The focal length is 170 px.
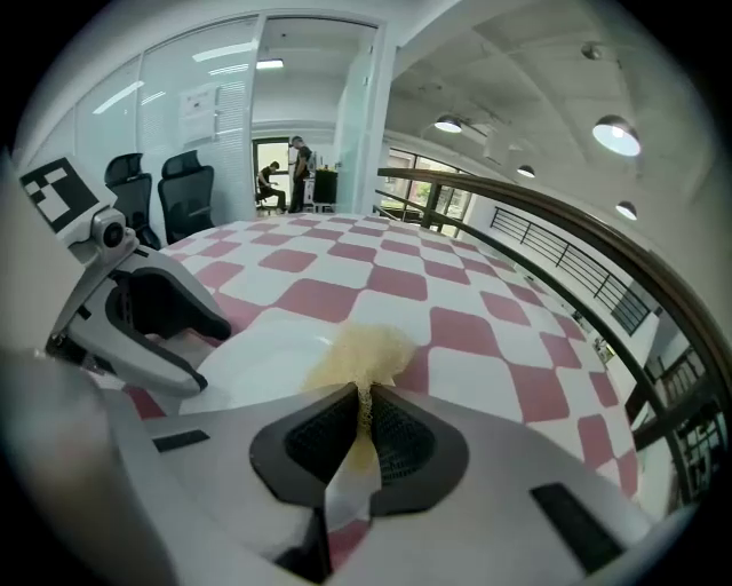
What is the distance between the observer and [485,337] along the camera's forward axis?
173 millimetres

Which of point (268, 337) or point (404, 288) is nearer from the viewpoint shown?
point (268, 337)

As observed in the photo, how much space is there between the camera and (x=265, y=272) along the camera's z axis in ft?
0.74

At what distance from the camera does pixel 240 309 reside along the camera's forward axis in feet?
0.54

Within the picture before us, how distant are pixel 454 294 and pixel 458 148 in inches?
187.87

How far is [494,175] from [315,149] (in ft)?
15.51

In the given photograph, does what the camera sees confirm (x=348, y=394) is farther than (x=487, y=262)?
No

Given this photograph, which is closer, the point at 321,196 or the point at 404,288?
the point at 404,288

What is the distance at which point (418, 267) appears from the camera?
0.939ft

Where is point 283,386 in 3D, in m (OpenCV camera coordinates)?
(-0.062, 0.066, 0.110)

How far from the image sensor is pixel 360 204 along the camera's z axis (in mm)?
1444

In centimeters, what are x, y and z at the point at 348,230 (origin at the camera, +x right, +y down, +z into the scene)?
(-4.8, -16.0, 40.4)

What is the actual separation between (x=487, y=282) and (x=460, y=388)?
238 millimetres

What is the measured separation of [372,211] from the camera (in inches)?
59.70

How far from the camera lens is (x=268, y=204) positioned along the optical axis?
2.98 meters

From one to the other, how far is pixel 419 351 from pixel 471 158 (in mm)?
5258

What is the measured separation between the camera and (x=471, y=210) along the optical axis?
15.008 ft

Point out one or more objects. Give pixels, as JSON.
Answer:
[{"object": "yellow sponge", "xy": [358, 348]}]
